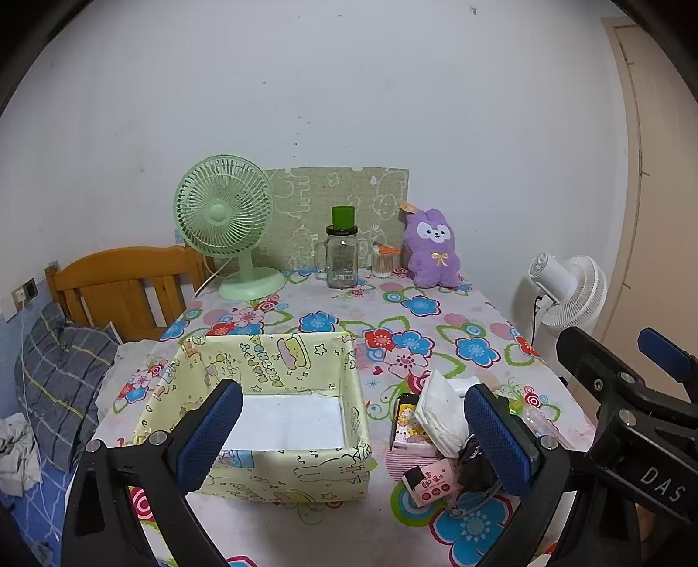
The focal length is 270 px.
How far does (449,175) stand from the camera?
647 mm

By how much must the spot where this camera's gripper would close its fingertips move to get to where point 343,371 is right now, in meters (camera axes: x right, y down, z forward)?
(-0.009, 0.037, 0.153)

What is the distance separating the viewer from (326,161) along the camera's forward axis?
2.015ft

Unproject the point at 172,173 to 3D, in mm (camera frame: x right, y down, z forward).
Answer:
(-508, -374, 568)

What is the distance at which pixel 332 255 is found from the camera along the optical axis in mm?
590

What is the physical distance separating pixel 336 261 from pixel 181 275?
50.0 cm

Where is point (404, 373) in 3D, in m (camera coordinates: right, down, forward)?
(0.075, 0.097, 0.369)

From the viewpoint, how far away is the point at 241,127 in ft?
1.785

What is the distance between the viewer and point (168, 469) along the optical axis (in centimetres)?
5.3

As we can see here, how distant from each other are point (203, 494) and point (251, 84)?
32.69 inches

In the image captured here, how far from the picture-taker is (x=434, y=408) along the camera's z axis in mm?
233

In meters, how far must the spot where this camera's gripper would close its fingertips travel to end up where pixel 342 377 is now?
0.166

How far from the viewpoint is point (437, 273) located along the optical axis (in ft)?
2.011

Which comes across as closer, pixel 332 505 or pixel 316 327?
pixel 332 505

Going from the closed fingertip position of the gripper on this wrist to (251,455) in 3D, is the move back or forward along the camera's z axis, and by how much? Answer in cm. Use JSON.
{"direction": "forward", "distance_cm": 2.1}

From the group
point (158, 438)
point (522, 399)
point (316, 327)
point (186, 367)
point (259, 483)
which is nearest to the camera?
point (158, 438)

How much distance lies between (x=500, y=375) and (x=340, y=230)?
0.424 metres

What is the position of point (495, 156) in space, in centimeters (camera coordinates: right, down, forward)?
(42.4, -43.8, 61.8)

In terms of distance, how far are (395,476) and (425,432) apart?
56 mm

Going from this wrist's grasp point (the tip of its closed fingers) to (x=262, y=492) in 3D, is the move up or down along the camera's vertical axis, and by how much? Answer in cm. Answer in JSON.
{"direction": "down", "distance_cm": 12.4}

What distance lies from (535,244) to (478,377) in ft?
2.270

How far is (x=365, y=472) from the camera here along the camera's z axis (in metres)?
0.172

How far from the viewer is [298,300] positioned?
573mm

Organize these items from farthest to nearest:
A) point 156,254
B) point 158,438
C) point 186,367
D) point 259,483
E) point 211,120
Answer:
point 156,254 > point 211,120 > point 186,367 > point 259,483 > point 158,438

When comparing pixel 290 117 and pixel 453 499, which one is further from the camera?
pixel 290 117

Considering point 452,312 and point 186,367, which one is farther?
point 452,312

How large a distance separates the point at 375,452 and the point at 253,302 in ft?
1.390
